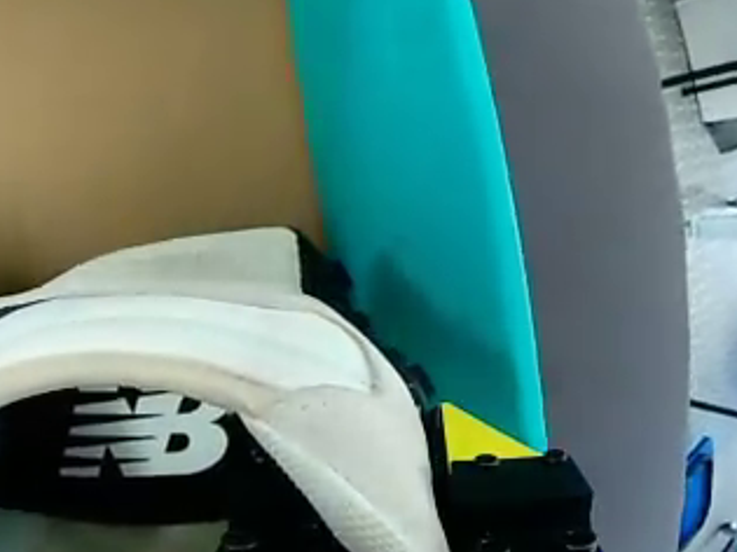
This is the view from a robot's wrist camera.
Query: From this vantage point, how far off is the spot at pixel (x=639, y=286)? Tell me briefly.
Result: Relative to the camera, the spot at pixel (x=639, y=286) sits at a depth of 351 millimeters.
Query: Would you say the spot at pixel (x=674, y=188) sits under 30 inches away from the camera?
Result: yep
